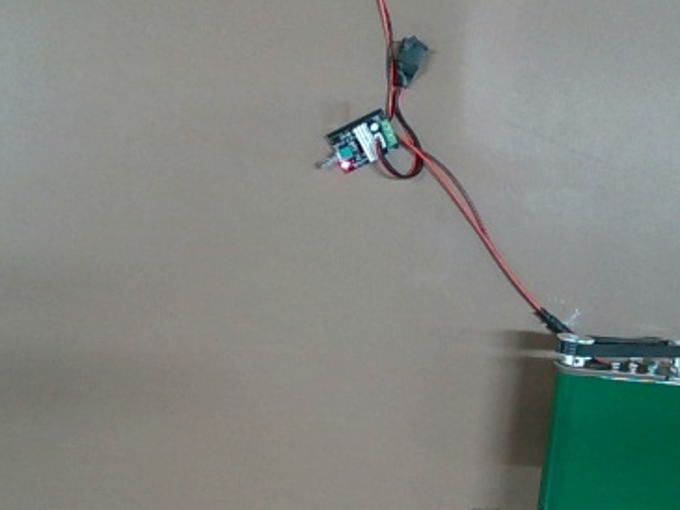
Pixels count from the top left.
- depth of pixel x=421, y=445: 24.4 in
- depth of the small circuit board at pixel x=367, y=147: 22.9 in
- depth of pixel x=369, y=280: 23.7 in
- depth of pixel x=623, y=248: 24.2 in
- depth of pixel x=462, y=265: 23.9 in
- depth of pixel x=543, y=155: 23.7 in
